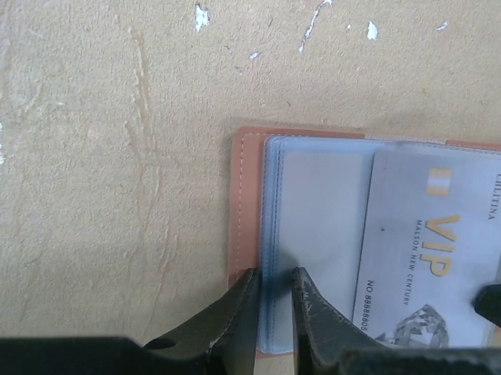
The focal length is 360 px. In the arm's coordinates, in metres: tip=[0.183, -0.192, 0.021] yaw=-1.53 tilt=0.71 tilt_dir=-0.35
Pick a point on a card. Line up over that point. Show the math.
Card: at (443, 212)
Where the gripper would land: (273, 273)
Error right in the picture ≈ 0.077 m
Error up in the picture ≈ 0.024 m
Picture right, in the arm's axes = (cos(yaw), sin(yaw)) = (cos(-1.53), sin(-1.53)) = (0.041, -0.999)
Picture up, in the arm's axes = (-sin(yaw), cos(yaw)) = (0.999, 0.041)
Move = error right * picture right + error up * picture up = 0.077 * (0.041, -0.999) + 0.024 * (0.999, 0.041) = (0.027, -0.076) m
Target = tip + move = (0.183, -0.192) + (0.027, -0.076) = (0.210, -0.268) m
Distance to move = sqrt(0.027^2 + (-0.076)^2) = 0.081 m
Already lined up (within 0.02 m)? 0.081 >= 0.02, so no
